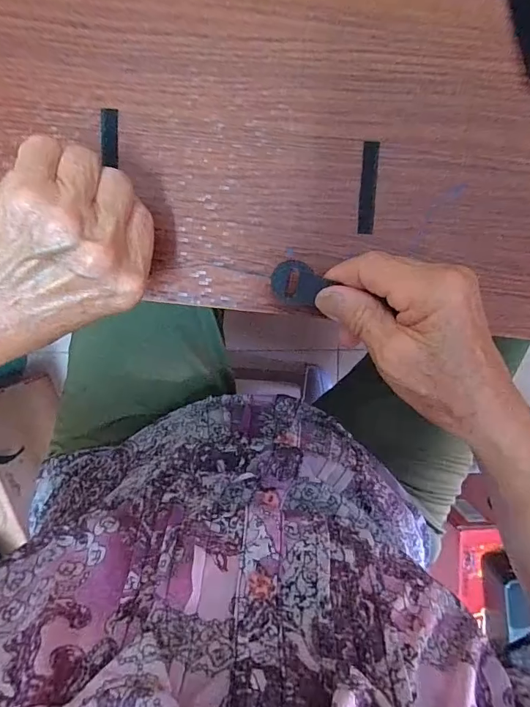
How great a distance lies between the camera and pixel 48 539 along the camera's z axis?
22.5 cm

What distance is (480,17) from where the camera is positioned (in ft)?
0.841

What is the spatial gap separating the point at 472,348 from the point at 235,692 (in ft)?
0.581

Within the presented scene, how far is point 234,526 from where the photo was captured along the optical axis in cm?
22.9

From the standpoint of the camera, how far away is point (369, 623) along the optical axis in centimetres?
20.3

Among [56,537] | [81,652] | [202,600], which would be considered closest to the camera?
[81,652]

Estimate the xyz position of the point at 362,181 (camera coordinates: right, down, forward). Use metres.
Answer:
(0.061, -0.107, 0.266)

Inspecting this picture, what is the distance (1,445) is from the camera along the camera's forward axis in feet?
1.991

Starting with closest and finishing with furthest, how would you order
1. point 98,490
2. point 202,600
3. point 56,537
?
point 202,600, point 56,537, point 98,490

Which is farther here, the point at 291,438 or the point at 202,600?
the point at 291,438

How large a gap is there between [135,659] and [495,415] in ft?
0.629

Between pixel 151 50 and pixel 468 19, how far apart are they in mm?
191

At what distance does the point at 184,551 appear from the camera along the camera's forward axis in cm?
21.5

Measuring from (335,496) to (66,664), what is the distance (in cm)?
17.0

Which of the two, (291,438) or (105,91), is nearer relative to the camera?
(105,91)

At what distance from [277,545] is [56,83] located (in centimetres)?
29.4

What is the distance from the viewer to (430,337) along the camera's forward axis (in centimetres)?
20.3

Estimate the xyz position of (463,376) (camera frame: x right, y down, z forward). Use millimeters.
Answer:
(95, 11, 203)

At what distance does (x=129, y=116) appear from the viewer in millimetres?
259

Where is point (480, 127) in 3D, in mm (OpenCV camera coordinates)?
(133, -140, 264)

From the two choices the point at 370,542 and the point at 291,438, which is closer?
the point at 370,542

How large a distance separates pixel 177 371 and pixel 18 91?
23.1cm

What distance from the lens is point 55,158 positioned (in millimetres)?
197
